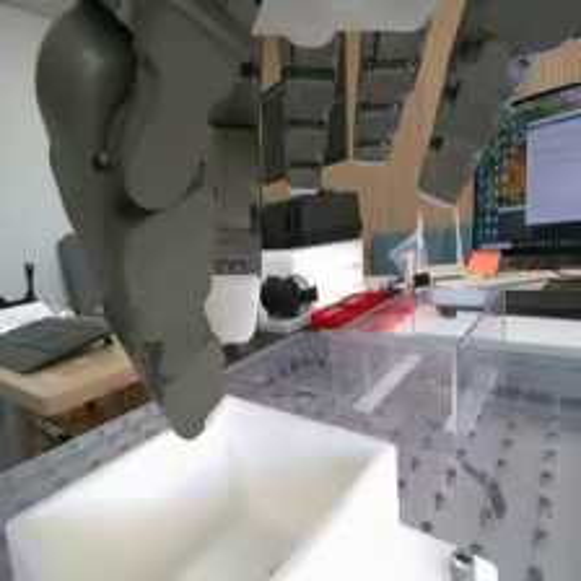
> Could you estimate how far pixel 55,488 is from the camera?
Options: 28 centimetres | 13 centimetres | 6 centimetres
28 centimetres
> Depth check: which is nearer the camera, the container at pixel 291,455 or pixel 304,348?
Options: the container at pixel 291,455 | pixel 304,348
the container at pixel 291,455
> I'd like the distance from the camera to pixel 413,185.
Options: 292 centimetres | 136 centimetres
292 centimetres
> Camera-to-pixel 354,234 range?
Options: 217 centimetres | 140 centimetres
140 centimetres
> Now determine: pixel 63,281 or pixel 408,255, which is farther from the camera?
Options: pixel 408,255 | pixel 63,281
pixel 63,281
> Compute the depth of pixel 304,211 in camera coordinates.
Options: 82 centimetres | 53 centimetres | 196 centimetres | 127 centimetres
127 centimetres
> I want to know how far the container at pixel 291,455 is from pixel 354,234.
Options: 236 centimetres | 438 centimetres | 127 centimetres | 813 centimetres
127 centimetres
